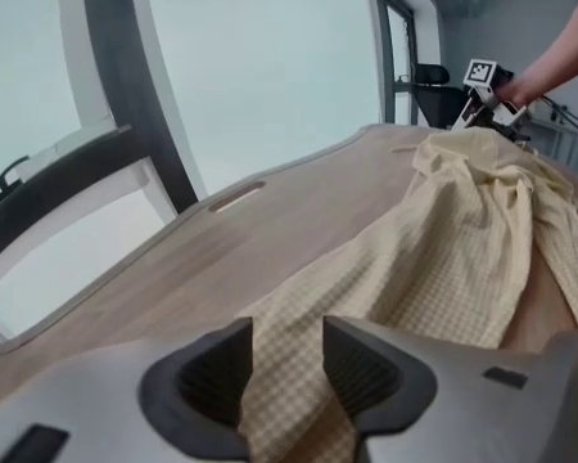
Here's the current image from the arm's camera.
Q1. Guess how far the checked fabric at <454, 257> is from the lens.
(a) 651 millimetres
(b) 319 millimetres
(c) 77 millimetres
(d) 156 millimetres
A1. d

Q2. Tell me the distance between the checked fabric at <454, 257> and the spot at pixel <244, 71>.
(a) 827 millimetres
(b) 464 millimetres
A2. a

Q3. What's the z-distance of the spot at pixel <236, 245> from the camera?
(a) 237 millimetres
(b) 357 millimetres
A3. a

Q4. Can you tell me whether the spot at pixel <239, 292> or the spot at pixel <276, 153> is closer to the camera?
(a) the spot at pixel <276, 153>
(b) the spot at pixel <239, 292>
A4. b

Q5. Next: the spot at pixel <158, 197> or the spot at pixel <240, 355>, which is closer to the camera?
(a) the spot at pixel <158, 197>
(b) the spot at pixel <240, 355>
A5. b

